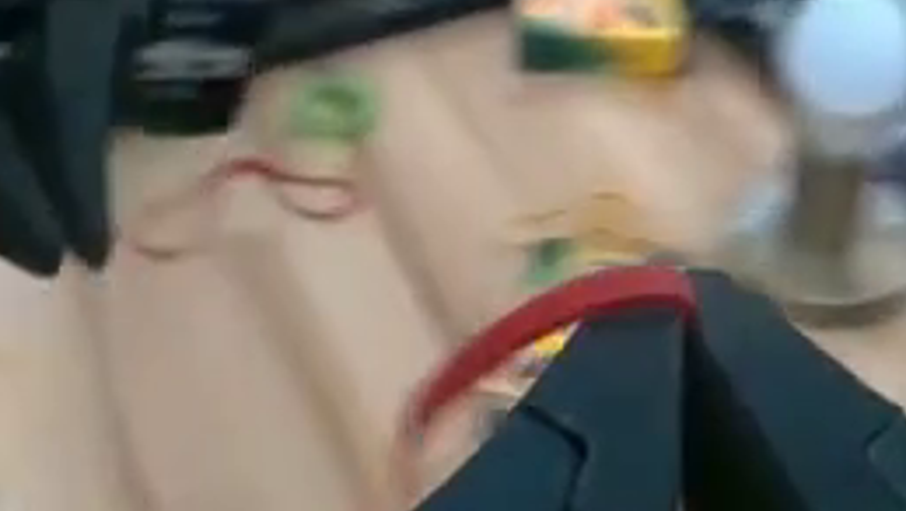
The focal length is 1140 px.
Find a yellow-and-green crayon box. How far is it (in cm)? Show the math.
Position in the image: (603, 22)
Endpoints: (515, 24), (687, 24)
Size in the image = 687 − 515 = 172 px
Actual size ≈ 10.4 cm
Depth = focal length × actual size ÷ size in the image = 1140 × 10.4 ÷ 172 = 68.9 cm
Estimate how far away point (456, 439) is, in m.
0.481
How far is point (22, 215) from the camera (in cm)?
26.1
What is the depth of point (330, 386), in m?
0.503
